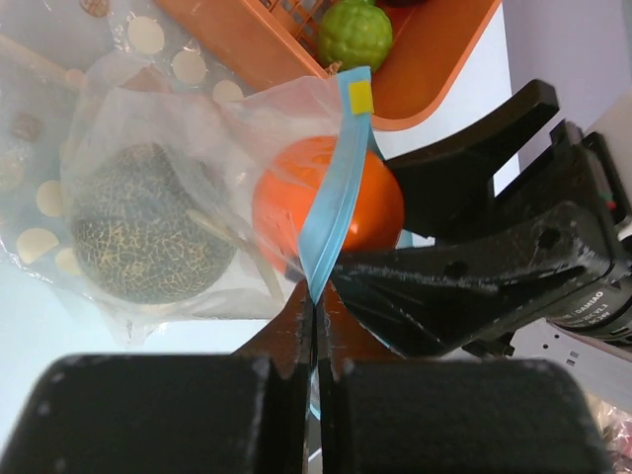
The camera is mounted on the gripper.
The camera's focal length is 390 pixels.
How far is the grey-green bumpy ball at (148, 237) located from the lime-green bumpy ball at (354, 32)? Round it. 26 cm
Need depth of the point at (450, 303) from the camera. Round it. 15 cm
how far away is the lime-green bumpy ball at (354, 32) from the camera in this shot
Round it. 36 cm
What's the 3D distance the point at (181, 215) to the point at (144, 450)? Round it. 30 cm
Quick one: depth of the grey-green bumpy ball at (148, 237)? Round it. 30 cm
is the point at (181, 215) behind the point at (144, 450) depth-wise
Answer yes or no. yes
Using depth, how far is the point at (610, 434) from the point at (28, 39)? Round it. 102 cm
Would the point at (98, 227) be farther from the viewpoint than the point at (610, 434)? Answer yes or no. no
